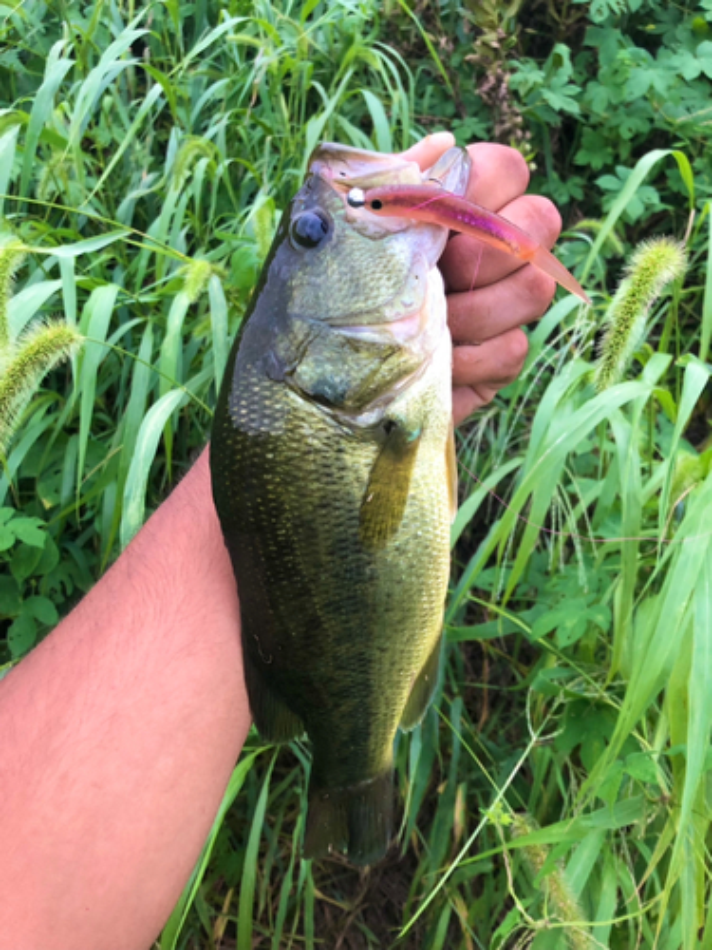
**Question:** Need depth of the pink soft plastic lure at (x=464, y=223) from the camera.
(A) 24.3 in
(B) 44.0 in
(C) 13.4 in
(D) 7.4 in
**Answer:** (C)

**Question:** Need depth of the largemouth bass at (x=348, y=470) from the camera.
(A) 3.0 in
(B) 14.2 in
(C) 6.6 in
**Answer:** (B)

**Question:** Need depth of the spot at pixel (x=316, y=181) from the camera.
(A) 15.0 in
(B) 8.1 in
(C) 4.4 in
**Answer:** (A)

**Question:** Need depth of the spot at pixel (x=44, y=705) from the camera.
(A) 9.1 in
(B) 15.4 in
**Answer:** (B)

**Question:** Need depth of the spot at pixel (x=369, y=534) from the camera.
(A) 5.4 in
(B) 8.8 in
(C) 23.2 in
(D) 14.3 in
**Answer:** (D)

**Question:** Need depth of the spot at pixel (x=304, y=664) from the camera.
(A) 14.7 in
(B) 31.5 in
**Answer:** (A)

